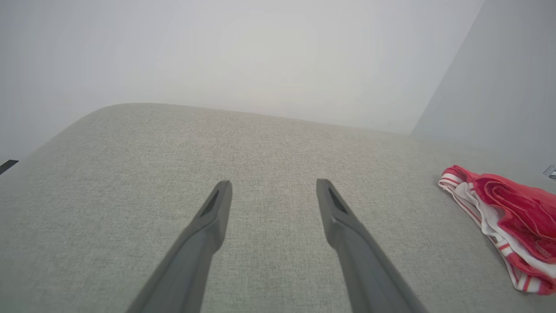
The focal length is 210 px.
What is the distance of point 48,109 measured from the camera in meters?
0.618

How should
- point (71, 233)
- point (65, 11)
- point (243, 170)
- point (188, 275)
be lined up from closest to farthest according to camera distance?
point (188, 275)
point (71, 233)
point (243, 170)
point (65, 11)

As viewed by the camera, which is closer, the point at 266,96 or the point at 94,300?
the point at 94,300

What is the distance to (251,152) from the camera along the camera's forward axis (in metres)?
0.318

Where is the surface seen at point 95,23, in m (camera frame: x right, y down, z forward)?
(-0.456, -0.318, 0.512)

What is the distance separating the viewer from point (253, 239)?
203mm

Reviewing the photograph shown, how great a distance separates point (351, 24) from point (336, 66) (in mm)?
109

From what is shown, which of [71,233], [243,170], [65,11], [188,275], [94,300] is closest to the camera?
[188,275]

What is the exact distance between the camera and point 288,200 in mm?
248

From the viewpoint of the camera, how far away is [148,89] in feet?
2.002

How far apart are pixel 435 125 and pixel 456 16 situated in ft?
1.139

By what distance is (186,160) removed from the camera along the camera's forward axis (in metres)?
0.284

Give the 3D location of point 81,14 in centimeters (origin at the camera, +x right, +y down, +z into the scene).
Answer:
(-48.4, -33.6, 49.8)

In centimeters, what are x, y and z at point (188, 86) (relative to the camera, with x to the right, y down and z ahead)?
(-25.6, -18.5, 61.4)

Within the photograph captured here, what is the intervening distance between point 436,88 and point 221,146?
28.30 inches

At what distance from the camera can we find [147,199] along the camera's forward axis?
22.3 cm

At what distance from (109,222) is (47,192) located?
95mm

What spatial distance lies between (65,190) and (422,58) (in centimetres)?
83.1

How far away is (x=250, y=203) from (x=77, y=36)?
0.664 metres

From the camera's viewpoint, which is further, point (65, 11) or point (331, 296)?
point (65, 11)

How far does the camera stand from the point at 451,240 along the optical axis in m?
0.240

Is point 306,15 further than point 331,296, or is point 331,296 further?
point 306,15

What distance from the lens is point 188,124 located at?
14.70 inches
